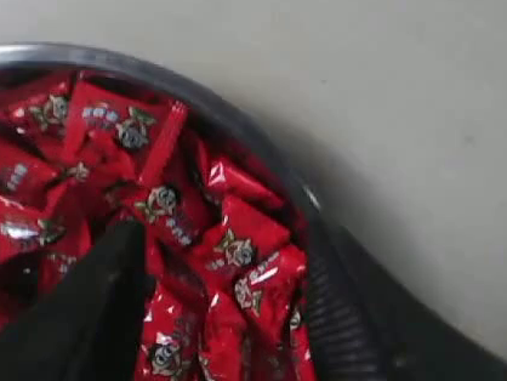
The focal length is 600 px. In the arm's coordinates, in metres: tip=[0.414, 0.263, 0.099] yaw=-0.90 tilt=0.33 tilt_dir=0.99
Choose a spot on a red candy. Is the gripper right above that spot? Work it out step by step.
Red candy: pixel (265, 289)
Where the gripper would land: (252, 182)
Error right in the picture ≈ 0.005 m
Error up in the picture ≈ -0.040 m
Picture right, in the arm's axes = (cos(yaw), sin(yaw)) = (cos(-0.90), sin(-0.90)) = (0.622, -0.783)
Picture up, in the arm's axes = (-sin(yaw), cos(yaw)) = (0.783, 0.622)
Move = error right × picture right + error up × picture up = 0.005 × (0.622, -0.783) + (-0.040) × (0.783, 0.622) = (-0.028, -0.029) m
Goal = tip + move = (0.414, 0.263) + (-0.028, -0.029) = (0.386, 0.234) m
Length of the move = √((-0.028)² + (-0.029)²) = 0.040 m
Lined up (within 0.02 m)? 0.040 ≥ 0.02, so no
